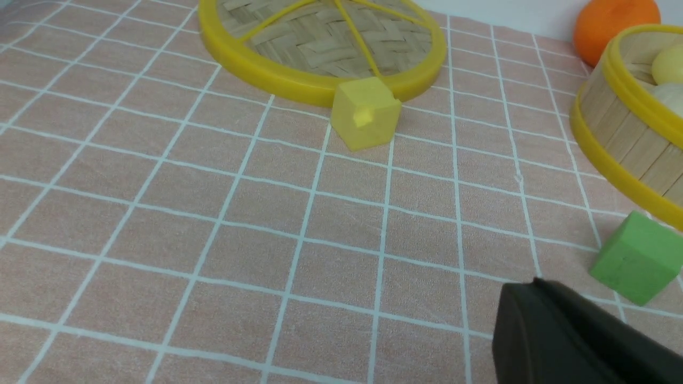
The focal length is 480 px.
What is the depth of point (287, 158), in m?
0.340
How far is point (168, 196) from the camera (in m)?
0.294
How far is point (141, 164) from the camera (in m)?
0.309
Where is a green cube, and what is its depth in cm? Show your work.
Location: (635, 258)
Edges: (619, 293), (662, 225)
Apparent size = √((662 - 619)² + (293 - 225)²) = 80 px
Physical size ≈ 5.0 cm
Depth = focal length × physical size / apparent size = 480 × 5.0 / 80 = 30.0 cm
